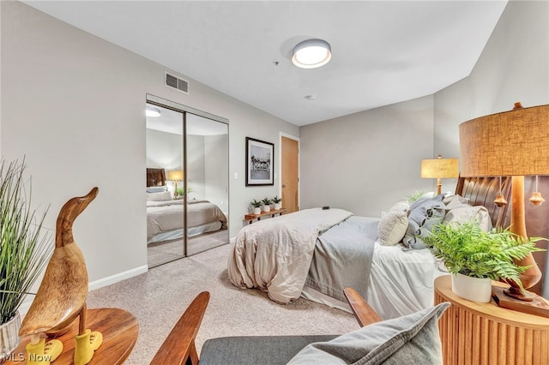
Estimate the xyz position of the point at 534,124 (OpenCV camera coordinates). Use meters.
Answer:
(0.92, -0.20, 0.78)

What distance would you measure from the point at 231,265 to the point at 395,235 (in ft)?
4.96

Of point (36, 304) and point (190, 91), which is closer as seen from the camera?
point (36, 304)

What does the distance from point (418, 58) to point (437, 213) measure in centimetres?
197

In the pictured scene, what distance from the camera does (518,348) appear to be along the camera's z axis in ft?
2.59

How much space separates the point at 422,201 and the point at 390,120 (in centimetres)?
251

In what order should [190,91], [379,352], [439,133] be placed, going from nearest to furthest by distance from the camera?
[379,352] < [190,91] < [439,133]

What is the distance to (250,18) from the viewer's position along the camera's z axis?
6.34 ft

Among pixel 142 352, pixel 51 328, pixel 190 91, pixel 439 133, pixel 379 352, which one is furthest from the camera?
pixel 439 133

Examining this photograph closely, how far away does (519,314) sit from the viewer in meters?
0.83

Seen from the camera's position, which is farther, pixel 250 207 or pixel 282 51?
pixel 250 207

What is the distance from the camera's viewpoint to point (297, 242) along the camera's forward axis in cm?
194

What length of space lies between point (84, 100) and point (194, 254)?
7.15 ft

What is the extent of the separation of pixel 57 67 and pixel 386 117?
4682 mm

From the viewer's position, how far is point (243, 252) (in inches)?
85.0

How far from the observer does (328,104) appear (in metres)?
4.05

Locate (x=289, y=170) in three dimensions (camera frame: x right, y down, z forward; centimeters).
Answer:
(35, -29, 511)

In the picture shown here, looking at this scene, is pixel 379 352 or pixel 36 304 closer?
pixel 379 352

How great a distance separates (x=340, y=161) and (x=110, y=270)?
426 cm

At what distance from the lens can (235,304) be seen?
1.91m

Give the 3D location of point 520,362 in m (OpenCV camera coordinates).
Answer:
(0.87, 0.64, 0.78)

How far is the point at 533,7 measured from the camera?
1.47 m

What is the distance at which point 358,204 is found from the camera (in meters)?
4.59
